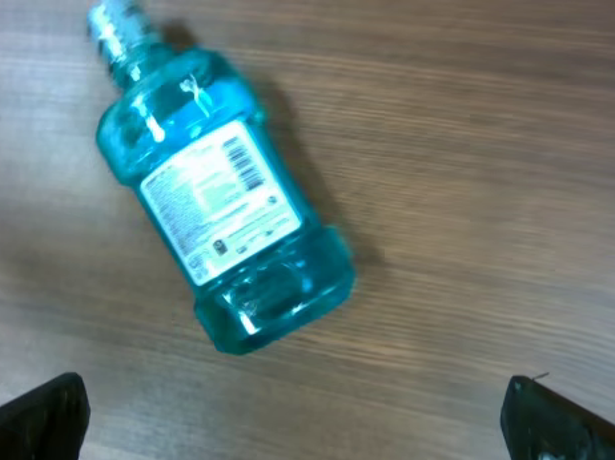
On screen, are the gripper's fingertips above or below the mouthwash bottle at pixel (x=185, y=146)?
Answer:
Below
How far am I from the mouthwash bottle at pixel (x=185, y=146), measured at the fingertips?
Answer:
About 131 mm
